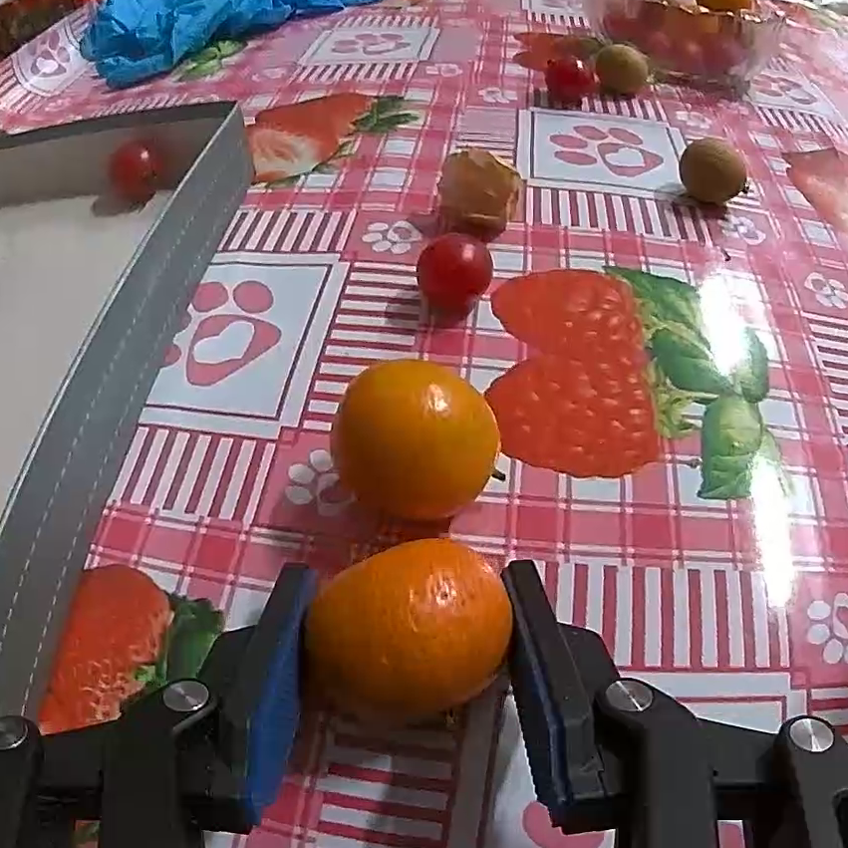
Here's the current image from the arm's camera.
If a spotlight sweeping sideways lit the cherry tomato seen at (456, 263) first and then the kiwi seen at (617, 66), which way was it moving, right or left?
right
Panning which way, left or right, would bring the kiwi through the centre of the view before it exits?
right
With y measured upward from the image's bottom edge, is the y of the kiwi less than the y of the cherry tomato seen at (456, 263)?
no
